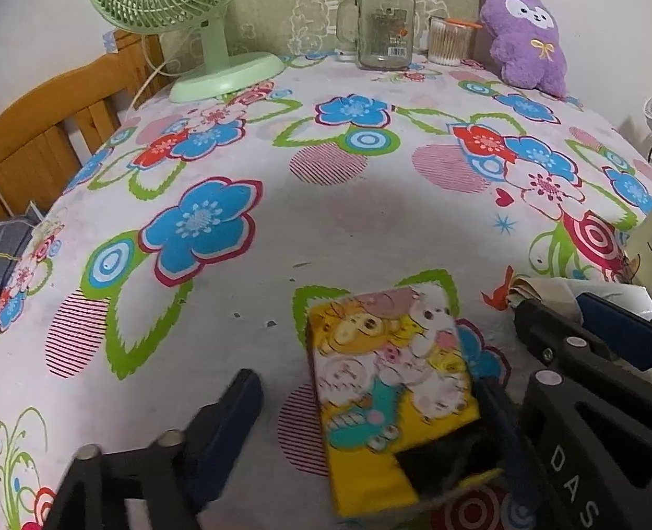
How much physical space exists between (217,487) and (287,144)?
0.232 meters

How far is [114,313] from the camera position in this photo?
0.151 metres

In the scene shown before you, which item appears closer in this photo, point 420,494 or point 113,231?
point 420,494

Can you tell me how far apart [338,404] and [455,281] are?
0.289ft

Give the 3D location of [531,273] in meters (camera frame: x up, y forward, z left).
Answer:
(-0.003, 0.144, -0.107)

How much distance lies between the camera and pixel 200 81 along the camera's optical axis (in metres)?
0.357

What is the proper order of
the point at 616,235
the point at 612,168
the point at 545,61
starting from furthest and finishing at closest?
the point at 545,61 > the point at 612,168 > the point at 616,235

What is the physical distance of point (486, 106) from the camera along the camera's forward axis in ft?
0.952

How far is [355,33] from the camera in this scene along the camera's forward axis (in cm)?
44.0

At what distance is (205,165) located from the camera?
235 millimetres

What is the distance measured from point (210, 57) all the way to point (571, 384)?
49.8 centimetres

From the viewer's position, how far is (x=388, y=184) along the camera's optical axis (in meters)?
0.197

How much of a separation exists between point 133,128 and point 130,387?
1.156 ft

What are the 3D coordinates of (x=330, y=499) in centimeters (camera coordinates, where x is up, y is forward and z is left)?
(-8.0, 9.0, 0.1)

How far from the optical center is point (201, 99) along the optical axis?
354mm

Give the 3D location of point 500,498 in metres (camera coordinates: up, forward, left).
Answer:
(-0.084, 0.081, -0.061)

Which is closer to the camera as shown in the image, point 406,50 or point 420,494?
point 420,494

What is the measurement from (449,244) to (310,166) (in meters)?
0.110

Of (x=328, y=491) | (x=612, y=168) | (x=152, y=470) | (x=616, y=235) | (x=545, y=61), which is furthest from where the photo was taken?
(x=545, y=61)

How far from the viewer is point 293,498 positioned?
91 millimetres

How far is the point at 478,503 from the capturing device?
3.20 inches

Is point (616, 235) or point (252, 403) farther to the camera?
point (616, 235)

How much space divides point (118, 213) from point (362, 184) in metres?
0.185
